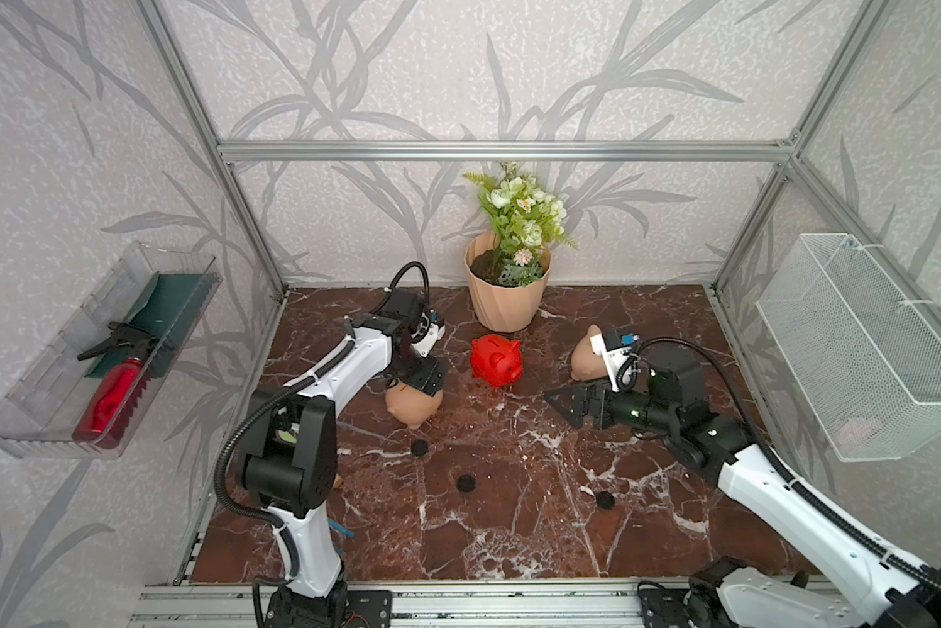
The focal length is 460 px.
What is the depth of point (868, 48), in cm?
79.5
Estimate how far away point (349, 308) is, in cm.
118.4
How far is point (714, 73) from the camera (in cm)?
87.2
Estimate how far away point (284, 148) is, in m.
0.960
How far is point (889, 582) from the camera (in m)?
0.413
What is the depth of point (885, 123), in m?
0.776
